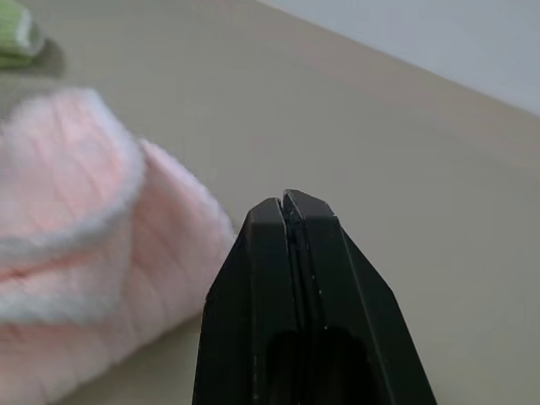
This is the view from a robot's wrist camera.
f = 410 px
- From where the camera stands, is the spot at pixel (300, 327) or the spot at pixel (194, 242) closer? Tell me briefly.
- That's the spot at pixel (300, 327).
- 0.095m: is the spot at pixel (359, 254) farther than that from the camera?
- no
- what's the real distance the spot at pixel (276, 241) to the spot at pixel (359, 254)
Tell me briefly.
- My estimate is 0.015m.
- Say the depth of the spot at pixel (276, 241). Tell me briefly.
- Close to 0.072m.
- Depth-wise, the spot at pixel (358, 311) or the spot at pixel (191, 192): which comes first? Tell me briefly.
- The spot at pixel (358, 311), I think.
